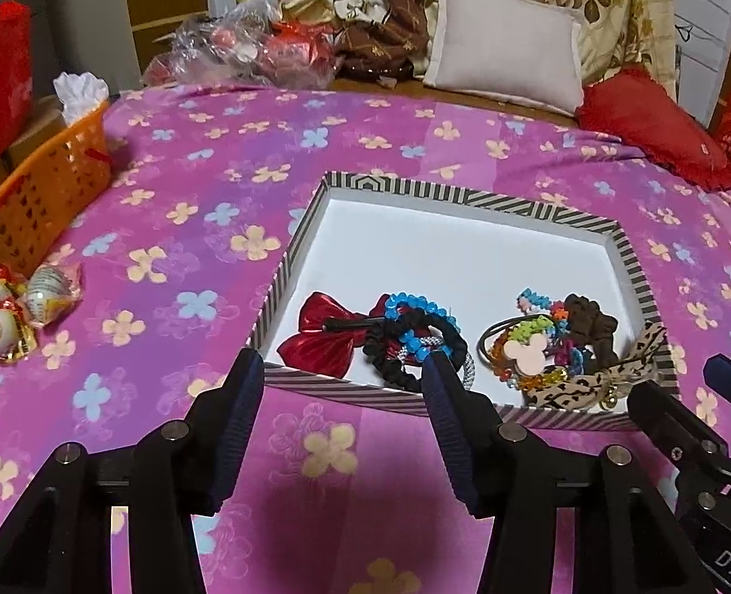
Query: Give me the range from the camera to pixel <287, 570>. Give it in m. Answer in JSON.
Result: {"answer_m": 0.182}
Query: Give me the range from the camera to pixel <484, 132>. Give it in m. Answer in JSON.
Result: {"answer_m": 0.540}
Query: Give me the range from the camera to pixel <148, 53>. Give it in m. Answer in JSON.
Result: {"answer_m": 1.040}
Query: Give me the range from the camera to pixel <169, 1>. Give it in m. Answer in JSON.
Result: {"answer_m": 0.932}
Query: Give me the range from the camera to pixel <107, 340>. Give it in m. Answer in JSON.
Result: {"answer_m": 0.277}
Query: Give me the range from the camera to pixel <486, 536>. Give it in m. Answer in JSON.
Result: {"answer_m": 0.199}
